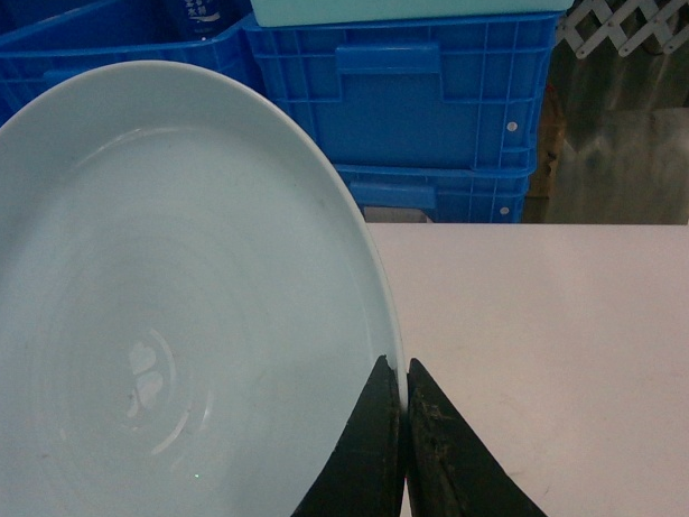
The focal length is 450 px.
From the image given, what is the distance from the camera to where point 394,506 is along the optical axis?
0.245 ft

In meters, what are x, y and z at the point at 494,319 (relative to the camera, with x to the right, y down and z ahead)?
(0.139, 0.056, 0.410)

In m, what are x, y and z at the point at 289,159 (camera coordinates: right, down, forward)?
(-0.014, -0.025, 0.114)

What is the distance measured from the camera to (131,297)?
0.461ft

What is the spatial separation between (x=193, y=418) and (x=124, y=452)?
26 millimetres

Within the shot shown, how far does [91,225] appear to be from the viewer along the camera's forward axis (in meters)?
0.146

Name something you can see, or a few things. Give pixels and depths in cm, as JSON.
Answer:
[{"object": "blue tray", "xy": [399, 113], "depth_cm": 49.1}]

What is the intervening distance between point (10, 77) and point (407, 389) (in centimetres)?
65.0

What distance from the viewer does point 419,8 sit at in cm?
41.5

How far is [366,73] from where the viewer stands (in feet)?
1.500

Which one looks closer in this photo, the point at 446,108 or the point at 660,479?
the point at 660,479

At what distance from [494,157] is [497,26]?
0.447 ft

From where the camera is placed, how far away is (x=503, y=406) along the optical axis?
34.1cm

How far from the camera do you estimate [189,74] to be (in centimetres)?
11.3

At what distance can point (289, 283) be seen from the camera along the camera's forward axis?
118 millimetres

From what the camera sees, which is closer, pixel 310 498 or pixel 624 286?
pixel 310 498

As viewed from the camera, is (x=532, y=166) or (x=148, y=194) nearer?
(x=148, y=194)

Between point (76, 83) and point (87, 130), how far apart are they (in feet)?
0.051
